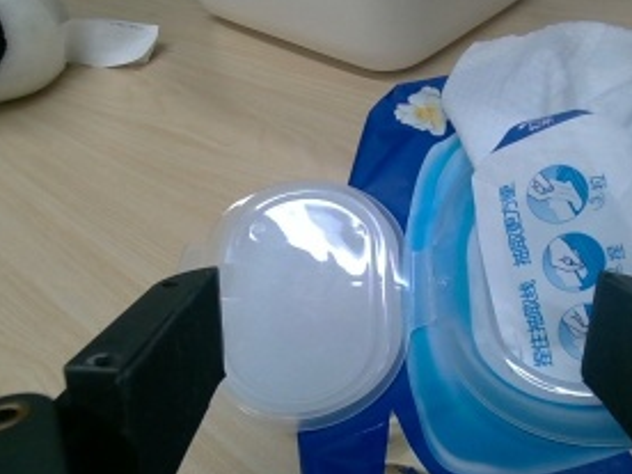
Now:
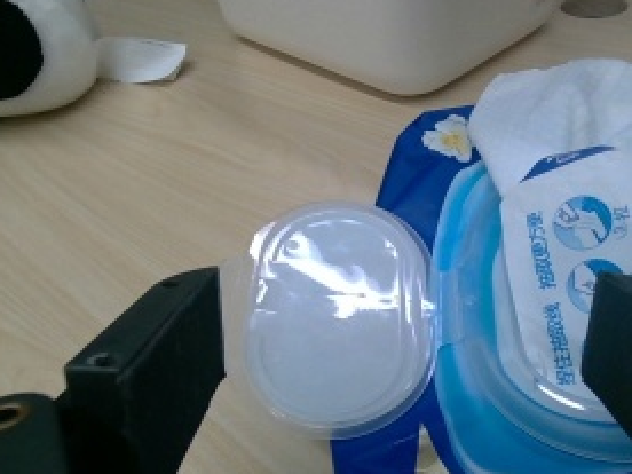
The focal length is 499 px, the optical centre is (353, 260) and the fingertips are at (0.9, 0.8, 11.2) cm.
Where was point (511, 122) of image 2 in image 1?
[485, 92]
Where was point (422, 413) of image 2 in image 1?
[393, 400]
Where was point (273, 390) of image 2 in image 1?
[237, 381]
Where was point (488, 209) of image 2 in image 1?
[463, 184]
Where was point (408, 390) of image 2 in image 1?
[379, 376]
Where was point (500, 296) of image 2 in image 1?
[474, 275]
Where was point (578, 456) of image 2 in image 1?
[554, 441]
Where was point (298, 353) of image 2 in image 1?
[264, 341]
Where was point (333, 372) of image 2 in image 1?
[300, 359]
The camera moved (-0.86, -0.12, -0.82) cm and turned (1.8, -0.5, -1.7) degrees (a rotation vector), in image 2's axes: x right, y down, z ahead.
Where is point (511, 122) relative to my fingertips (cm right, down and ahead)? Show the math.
Same point in image 1: (485, 92)
Lens distortion: small
Corrected for the turn = (485, 92) rotated by (-1.8, 0.5, 1.7) degrees = (493, 113)
Shift in x = 493 - 511 = -18 px
Pixels from centre = 493 - 353 = 140 px
Depth = (focal length * move right - pixels from centre * move ahead) / shift = (499 * (-0.86) - 140 * (-0.82)) / (-18) = (-429.14 - (-114.8)) / (-18) = -314.34 / (-18) = 17.5 cm
Right of the camera = (x - centre x) * depth / focal length = (511 - 353) * 17.5 / 499 = 5.5 cm
Down from the camera = (y - centre y) * depth / focal length = (122 - 260) * 17.5 / 499 = -4.8 cm
From the fingertips = (right, down, depth) - fingertips = (5.5, -4.8, 17.5) - (0.9, 0.8, 11.2) = (4.6, -5.6, 6.3) cm
Between the fingers? no
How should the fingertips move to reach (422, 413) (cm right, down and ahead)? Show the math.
Same point in image 1: (393, 400)
Lens distortion: small
Corrected for the turn = (393, 400) rotated by (-1.8, 0.5, 1.7) degrees = (393, 418)
Shift in x = 393 - 422 = -29 px
Pixels from centre = 393 - 353 = 40 px
Depth = (focal length * move right - pixels from centre * move ahead) / shift = (499 * (-0.86) - 40 * (-0.82)) / (-29) = (-429.14 - (-32.8)) / (-29) = -396.34 / (-29) = 13.7 cm
Right of the camera = (x - centre x) * depth / focal length = (422 - 353) * 13.7 / 499 = 1.9 cm
Down from the camera = (y - centre y) * depth / focal length = (413 - 260) * 13.7 / 499 = 4.2 cm
From the fingertips = (right, down, depth) - fingertips = (1.9, 4.2, 13.7) - (0.9, 0.8, 11.2) = (1.0, 3.4, 2.5) cm
Between the fingers? no
